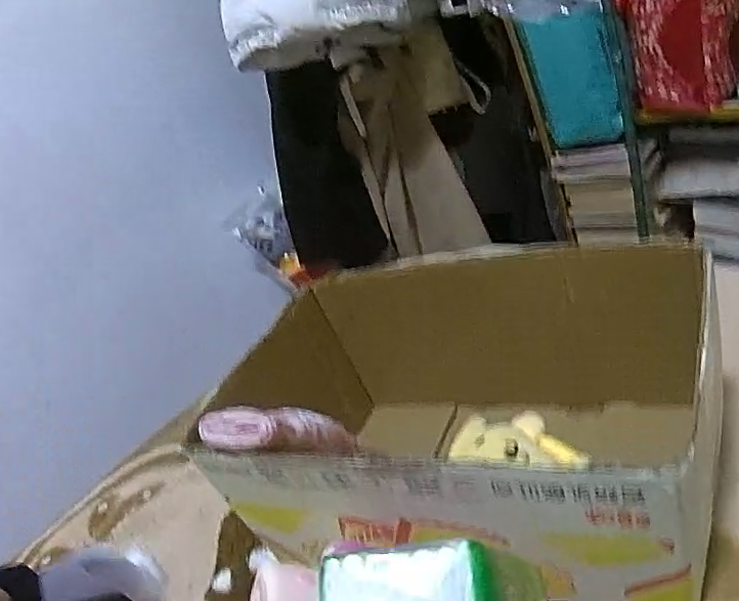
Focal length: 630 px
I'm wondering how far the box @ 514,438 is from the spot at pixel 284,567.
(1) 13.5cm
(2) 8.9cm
(1)
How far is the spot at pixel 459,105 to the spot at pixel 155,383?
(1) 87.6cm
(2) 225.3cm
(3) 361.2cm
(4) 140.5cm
(1)
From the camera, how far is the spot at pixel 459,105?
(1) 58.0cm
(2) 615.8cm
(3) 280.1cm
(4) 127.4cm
(4)
